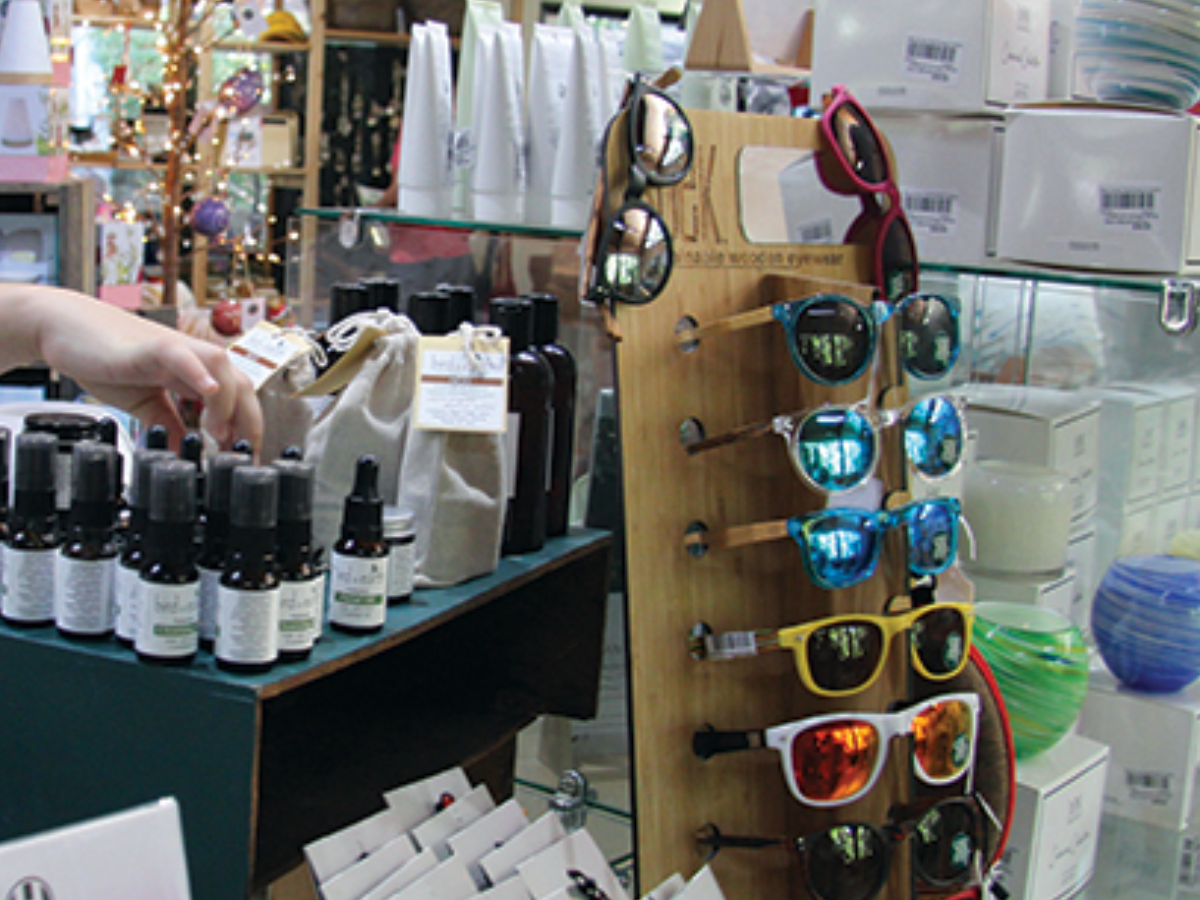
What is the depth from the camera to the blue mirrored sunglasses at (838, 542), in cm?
138.8
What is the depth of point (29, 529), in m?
1.239
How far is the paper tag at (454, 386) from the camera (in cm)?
146.1
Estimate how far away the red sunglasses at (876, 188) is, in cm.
149.9
